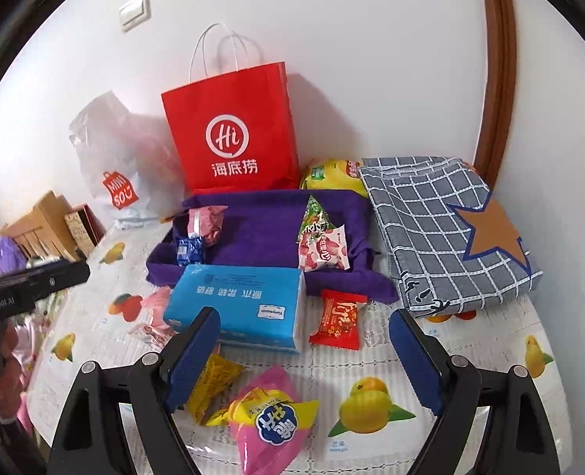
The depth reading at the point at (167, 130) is 48.1 centimetres.
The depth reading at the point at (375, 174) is 41.4 centimetres.
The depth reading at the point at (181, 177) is 48.9 centimetres.
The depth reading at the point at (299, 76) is 40.6 centimetres.
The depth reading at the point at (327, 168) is 47.2 centimetres.
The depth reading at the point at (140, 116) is 45.4 centimetres.
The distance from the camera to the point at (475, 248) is 29.5 centimetres.
